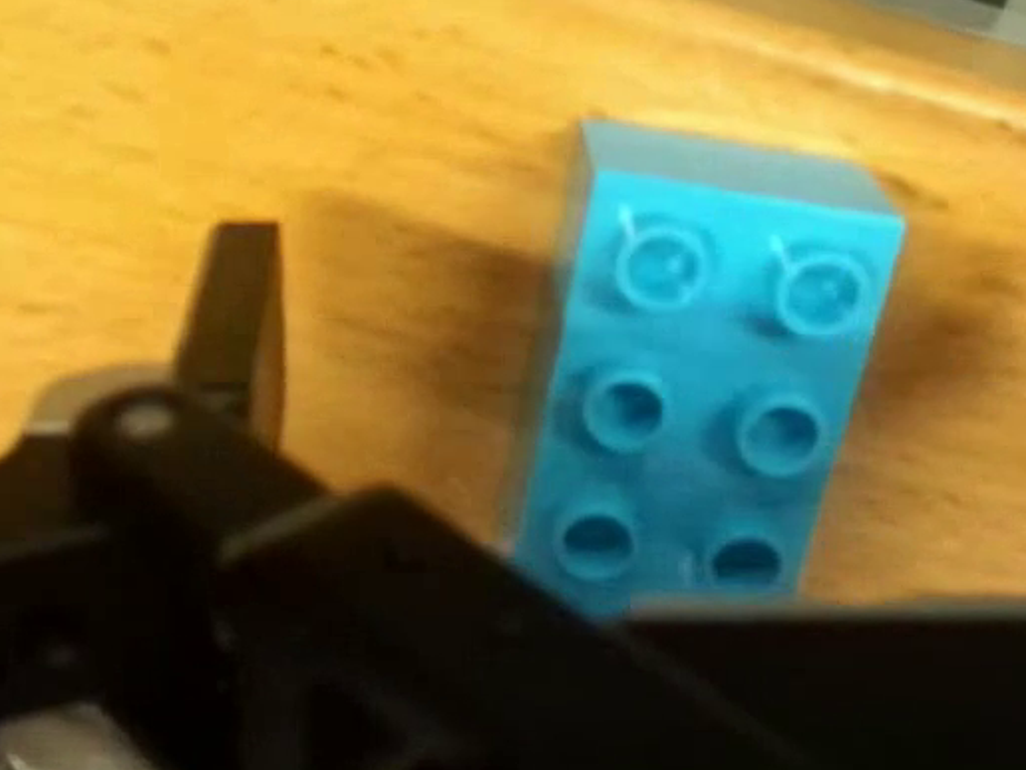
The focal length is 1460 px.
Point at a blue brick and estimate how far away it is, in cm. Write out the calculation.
Pixel: (708, 388)
Endpoints: (542, 354), (851, 411)
Size in the image = √((851 - 542)² + (411 - 354)²) = 314 px
Physical size ≈ 3.6 cm
Depth = focal length · physical size / size in the image = 1460 · 3.6 / 314 = 16.7 cm
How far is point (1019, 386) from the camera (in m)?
0.188
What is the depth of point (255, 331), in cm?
13.1
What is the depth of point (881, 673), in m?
0.090
